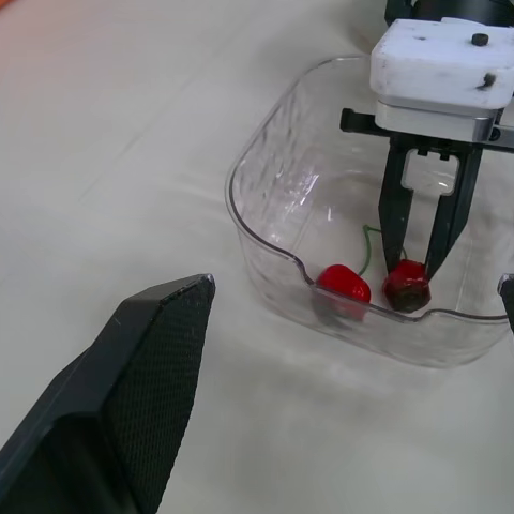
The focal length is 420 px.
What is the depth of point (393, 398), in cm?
21.1
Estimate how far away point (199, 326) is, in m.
0.090
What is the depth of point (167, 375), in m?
0.073
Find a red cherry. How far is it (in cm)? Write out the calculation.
Position in the image: (407, 284)
Edges: (383, 294), (427, 279)
Size in the image = √((427 - 383)² + (294 - 279)²) = 46 px
Real size ≈ 2.5 cm
Depth = focal length × real size / size in the image = 420 × 2.5 / 46 = 22.8 cm
